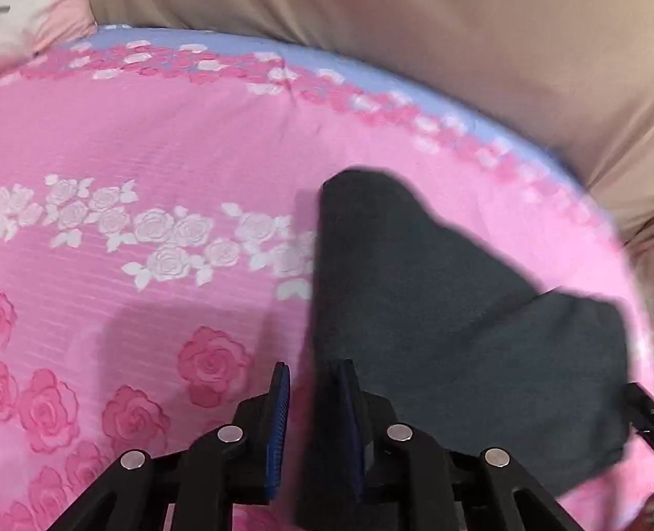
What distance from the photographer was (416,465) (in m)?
0.061

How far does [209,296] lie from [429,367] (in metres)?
0.123

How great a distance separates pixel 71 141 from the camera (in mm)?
189

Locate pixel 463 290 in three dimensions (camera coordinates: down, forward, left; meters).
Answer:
(0.015, 0.189, -0.086)

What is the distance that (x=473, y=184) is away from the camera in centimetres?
33.7

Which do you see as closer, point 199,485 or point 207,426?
point 199,485

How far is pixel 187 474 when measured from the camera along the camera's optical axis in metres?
0.055

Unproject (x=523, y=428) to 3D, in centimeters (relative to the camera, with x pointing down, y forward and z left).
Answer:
(9.7, 15.2, -12.3)

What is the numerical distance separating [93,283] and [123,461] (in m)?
0.121

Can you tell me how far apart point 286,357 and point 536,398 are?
0.542ft

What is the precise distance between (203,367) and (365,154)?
234 mm

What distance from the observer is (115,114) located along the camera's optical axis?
221 mm

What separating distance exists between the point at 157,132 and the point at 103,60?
22.8 cm

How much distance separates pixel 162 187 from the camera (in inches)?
7.53

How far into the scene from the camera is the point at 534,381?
171mm

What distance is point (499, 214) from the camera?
1.049 ft

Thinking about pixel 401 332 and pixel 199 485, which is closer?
pixel 199 485

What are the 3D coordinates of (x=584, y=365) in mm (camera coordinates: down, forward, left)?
(75, 188, -211)

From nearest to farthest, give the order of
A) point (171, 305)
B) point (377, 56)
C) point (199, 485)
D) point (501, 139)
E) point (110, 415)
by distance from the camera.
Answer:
1. point (199, 485)
2. point (110, 415)
3. point (171, 305)
4. point (377, 56)
5. point (501, 139)

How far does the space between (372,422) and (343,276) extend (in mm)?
97

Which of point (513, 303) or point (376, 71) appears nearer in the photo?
point (513, 303)

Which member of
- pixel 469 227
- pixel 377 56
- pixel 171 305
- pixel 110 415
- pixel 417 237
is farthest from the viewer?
pixel 377 56

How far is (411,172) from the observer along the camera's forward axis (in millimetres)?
298
